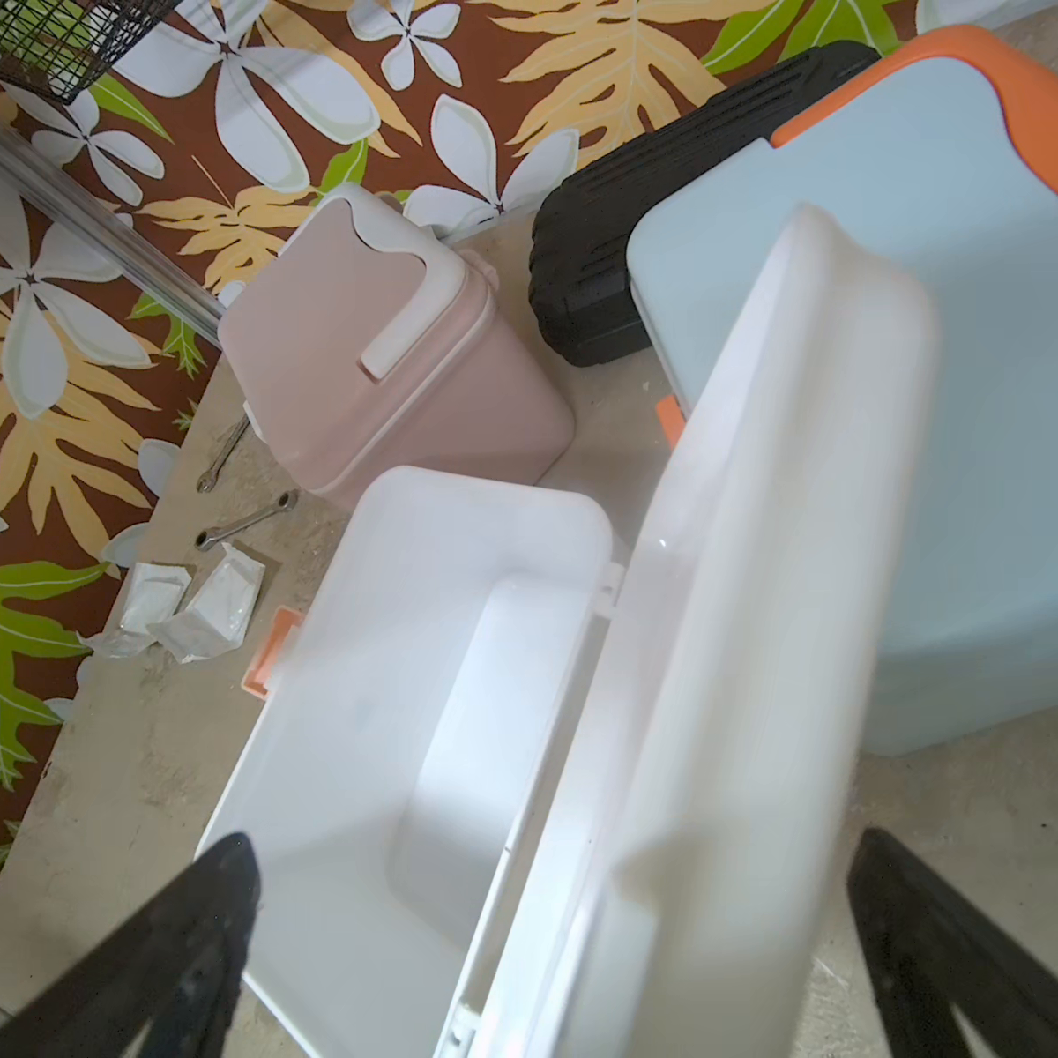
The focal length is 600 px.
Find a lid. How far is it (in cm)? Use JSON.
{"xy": [320, 332], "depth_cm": 36.5}
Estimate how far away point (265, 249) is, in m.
0.752
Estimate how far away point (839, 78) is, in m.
0.368
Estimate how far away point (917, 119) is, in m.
0.215
